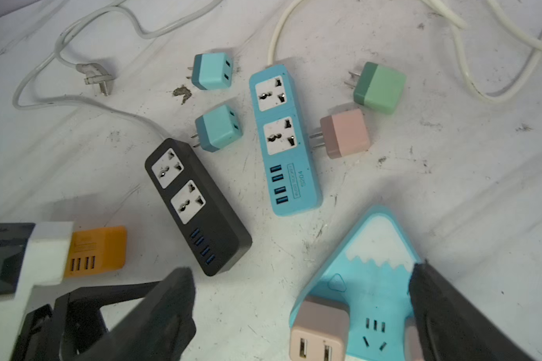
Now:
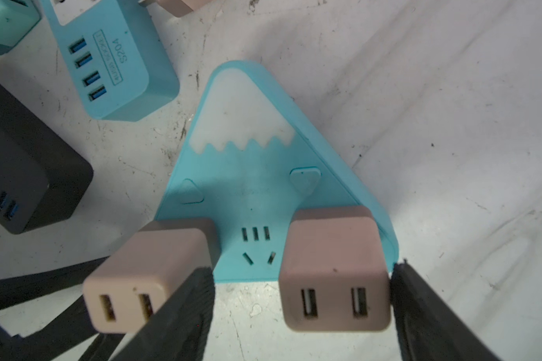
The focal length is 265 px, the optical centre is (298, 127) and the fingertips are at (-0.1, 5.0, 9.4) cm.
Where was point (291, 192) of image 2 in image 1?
[406, 304]
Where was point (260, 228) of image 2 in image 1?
[379, 322]
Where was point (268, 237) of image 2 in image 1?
[383, 331]
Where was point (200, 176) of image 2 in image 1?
[347, 275]
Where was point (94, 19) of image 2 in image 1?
[289, 156]
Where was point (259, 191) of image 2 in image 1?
[384, 296]
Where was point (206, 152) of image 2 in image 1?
[354, 261]
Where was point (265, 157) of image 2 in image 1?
[393, 275]
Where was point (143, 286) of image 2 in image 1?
[329, 341]
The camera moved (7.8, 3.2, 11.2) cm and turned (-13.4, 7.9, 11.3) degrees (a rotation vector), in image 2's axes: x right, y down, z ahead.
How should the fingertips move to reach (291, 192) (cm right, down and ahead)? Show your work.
In image 1: (406, 304)
Lens distortion: small
Corrected for the turn = (406, 304) rotated by (13.4, -7.9, -11.3) degrees = (379, 203)
Shift in x = 379 - 291 = 88 px
Pixels from centre = 379 - 298 = 81 px
Depth = (focal length × move right - pixels from centre × move ahead) / shift = (265 × 7.8 - 81 × 11.2) / 88 = (2067 - 907.2) / 88 = 1159.8 / 88 = 13.2 cm
Right of the camera ≈ -0.4 cm
Down from the camera ≈ 3.0 cm
Offset = (right, down, depth) - fingertips = (-0.4, 3.0, 13.2) - (-0.1, 5.0, 9.4) = (-0.3, -2.0, 3.8) cm
Between the fingers? no
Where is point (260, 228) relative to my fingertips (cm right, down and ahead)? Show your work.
In image 1: (379, 322)
Lens distortion: small
Corrected for the turn = (379, 322) rotated by (13.4, -7.9, -11.3) degrees = (359, 222)
Shift in x = 359 - 260 = 99 px
Pixels from centre = 359 - 298 = 61 px
Depth = (focal length × move right - pixels from centre × move ahead) / shift = (265 × 7.8 - 61 × 11.2) / 99 = (2067 - 683.2) / 99 = 1383.8 / 99 = 14.0 cm
Right of the camera ≈ -2.0 cm
Down from the camera ≈ 5.0 cm
Offset = (right, down, depth) - fingertips = (-2.0, 5.0, 14.0) - (-0.1, 5.0, 9.4) = (-1.9, 0.0, 4.6) cm
Between the fingers? no
